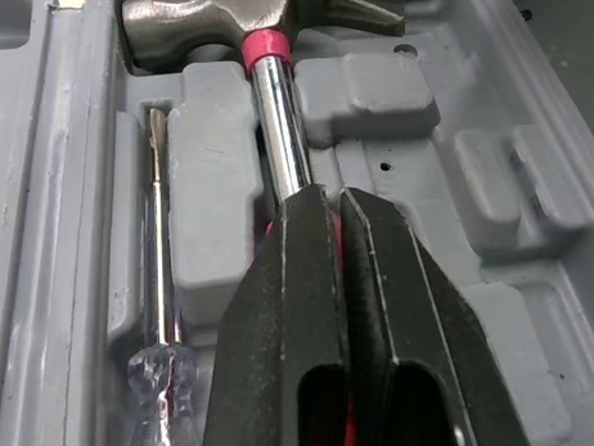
When point (360, 117) and point (593, 445) are compared by distance to the camera, the closer is point (593, 445).
Comparing the hammer at (257, 13) with point (561, 408), the object at greater depth is the hammer at (257, 13).
Seen from the camera, point (442, 144) lies at a depth of 13.0 centimetres.
The depth of point (340, 187) is 12.0 centimetres.
